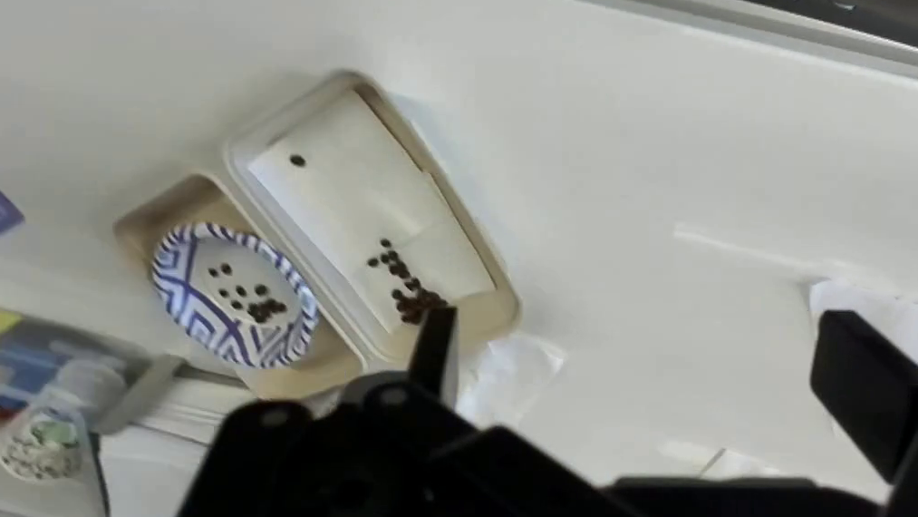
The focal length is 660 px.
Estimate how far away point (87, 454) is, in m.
0.633
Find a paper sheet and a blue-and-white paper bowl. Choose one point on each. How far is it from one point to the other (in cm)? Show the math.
Paper sheet: pixel (351, 173), depth ≈ 52.1 cm
Blue-and-white paper bowl: pixel (206, 307), depth ≈ 56.4 cm
Gap across the image ≈ 17.1 cm
Depth gap = 56.4 - 52.1 = 4.3 cm
Straight-line distance = √(gap across the image² + depth gap²) = √(17.1² + 4.3²) = 17.6 cm
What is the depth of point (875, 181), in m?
0.468
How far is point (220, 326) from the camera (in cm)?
57.4
